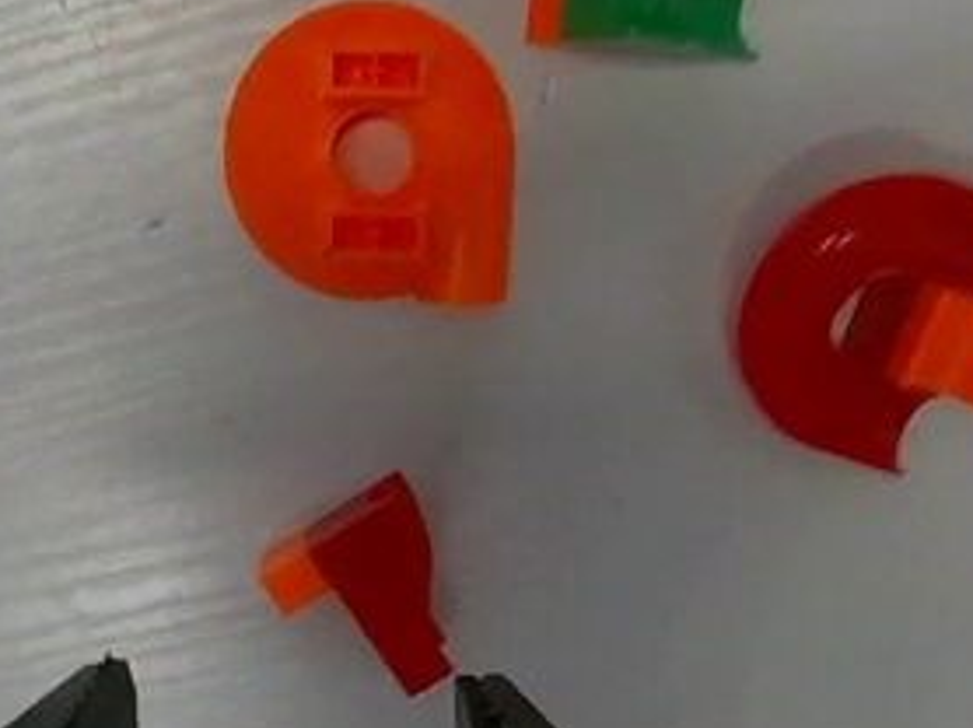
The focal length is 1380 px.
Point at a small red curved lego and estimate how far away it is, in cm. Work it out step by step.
Position in the image: (904, 246)
Edges: (841, 456), (934, 177)
Span in the image = sqrt((934 - 841)^2 + (456 - 177)^2) = 294 px
Real span ≈ 4.7 cm
Depth = focal length * real span / span in the image = 1380 * 4.7 / 294 = 22.1 cm
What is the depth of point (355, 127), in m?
0.219
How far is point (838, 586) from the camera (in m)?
0.246
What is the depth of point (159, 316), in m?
0.230
